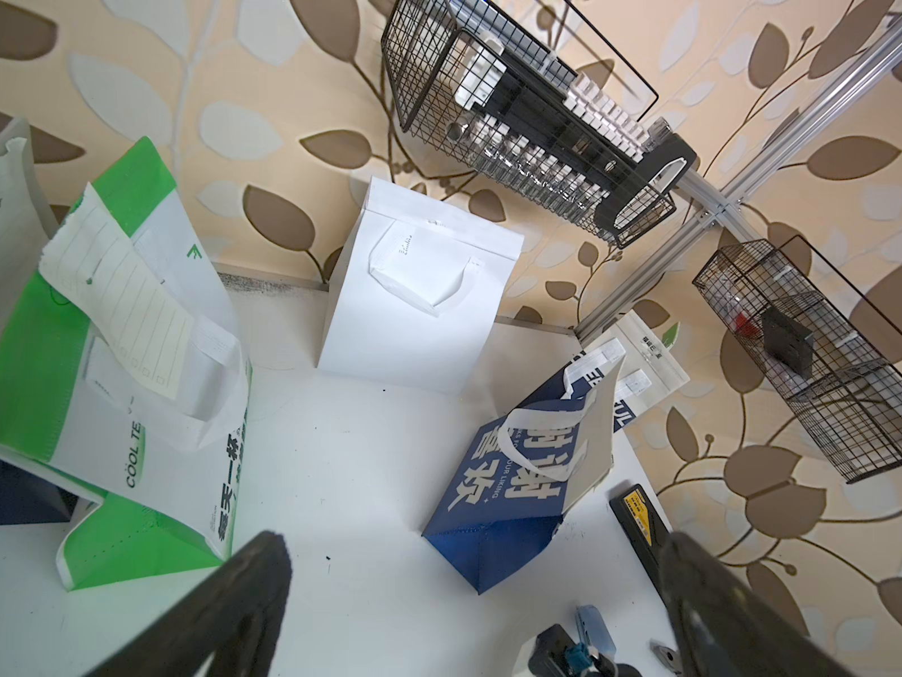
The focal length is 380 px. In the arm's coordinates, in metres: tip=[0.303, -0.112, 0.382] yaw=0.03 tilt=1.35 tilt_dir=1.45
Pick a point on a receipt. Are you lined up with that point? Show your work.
Receipt: at (122, 293)
Going straight down, the gripper lands: below the picture
Gap right in the picture: about -0.164 m
Gap up in the picture: about 0.151 m
Picture right, in the arm's axes = (cos(yaw), sin(yaw)) = (cos(0.03), sin(0.03)) = (1.000, 0.030)
Picture up, in the arm's axes = (-sin(yaw), cos(yaw)) = (-0.030, 1.000)
Move = gap right * picture right + gap up * picture up = -0.164 * (1.000, 0.030) + 0.151 * (-0.030, 1.000) = (-0.169, 0.146) m
Goal = tip + move = (0.303, -0.112) + (-0.169, 0.146) = (0.134, 0.034) m
Length of the move = sqrt((-0.169)^2 + 0.146^2) = 0.223 m
Lined up (within 0.02 m)? 0.223 >= 0.02, so no
